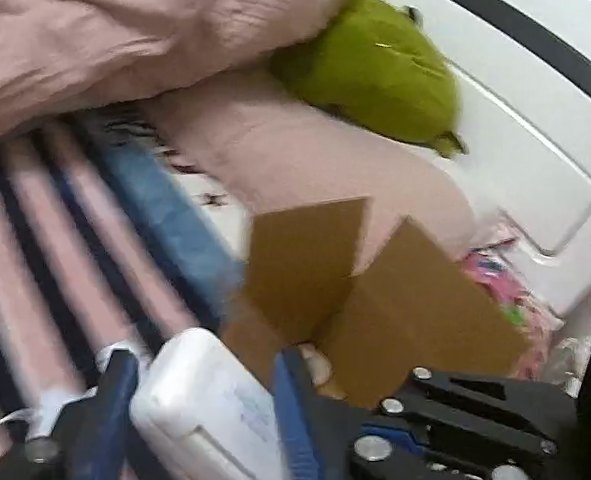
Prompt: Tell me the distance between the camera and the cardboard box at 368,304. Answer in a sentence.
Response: It's 39.6 cm away.

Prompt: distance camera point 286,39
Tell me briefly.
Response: 64.1 cm, roughly.

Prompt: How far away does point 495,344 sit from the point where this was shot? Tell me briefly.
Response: Somewhere near 32.9 cm.

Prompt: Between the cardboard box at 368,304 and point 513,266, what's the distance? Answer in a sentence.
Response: The distance is about 49.1 cm.

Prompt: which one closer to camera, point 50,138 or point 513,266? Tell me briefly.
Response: Point 50,138, it seems.

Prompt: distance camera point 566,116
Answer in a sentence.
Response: That's 68.4 cm.

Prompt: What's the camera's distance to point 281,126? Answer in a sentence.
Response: It's about 64.5 cm away.

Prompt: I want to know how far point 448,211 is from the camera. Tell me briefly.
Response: Around 61.9 cm.

